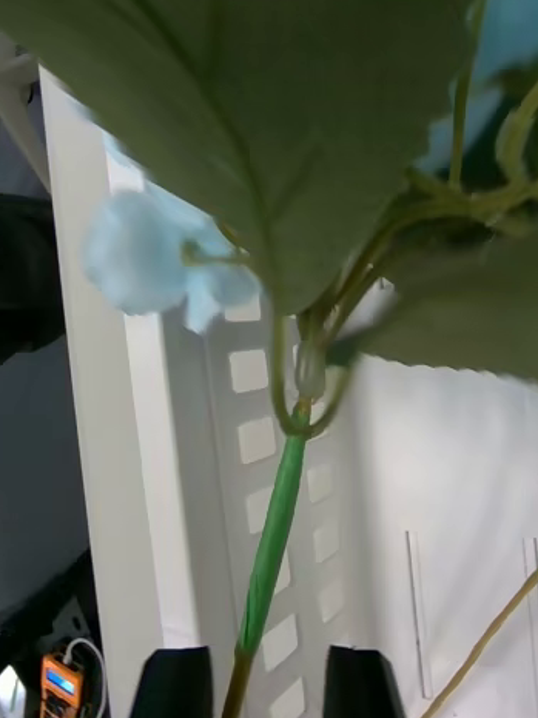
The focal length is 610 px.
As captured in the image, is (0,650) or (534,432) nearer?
(534,432)

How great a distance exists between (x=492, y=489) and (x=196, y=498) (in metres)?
0.122

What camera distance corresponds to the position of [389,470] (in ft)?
0.851

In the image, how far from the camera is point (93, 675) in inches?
50.75

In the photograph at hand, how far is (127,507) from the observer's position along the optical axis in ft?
0.715

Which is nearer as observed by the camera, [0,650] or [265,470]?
[265,470]

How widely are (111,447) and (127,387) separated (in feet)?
0.081

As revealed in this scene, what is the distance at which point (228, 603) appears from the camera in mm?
197

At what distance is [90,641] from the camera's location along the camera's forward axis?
50.14 inches

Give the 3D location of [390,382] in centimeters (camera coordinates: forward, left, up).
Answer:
(25.6, -5.2, -1.0)

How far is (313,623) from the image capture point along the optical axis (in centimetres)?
23.5

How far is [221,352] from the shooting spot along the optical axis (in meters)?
0.203

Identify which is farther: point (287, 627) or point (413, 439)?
point (413, 439)

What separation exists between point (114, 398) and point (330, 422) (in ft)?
0.294

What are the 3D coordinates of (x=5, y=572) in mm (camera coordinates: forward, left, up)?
(1451, 638, -518)

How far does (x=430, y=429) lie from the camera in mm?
249

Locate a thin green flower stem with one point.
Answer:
[272, 558]

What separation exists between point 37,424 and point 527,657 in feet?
4.212
